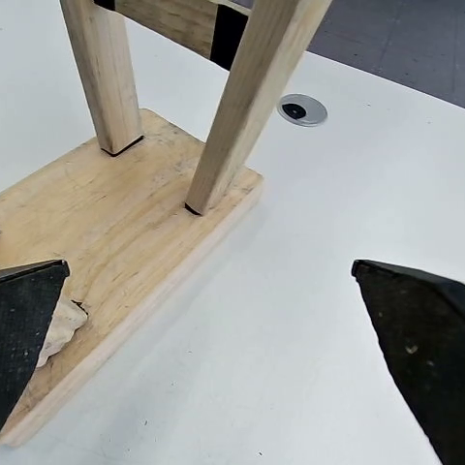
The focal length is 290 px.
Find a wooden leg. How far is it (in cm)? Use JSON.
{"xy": [96, 29], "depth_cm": 17.1}
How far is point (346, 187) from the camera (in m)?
0.281
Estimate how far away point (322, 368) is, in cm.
19.3
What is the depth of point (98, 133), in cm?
23.0
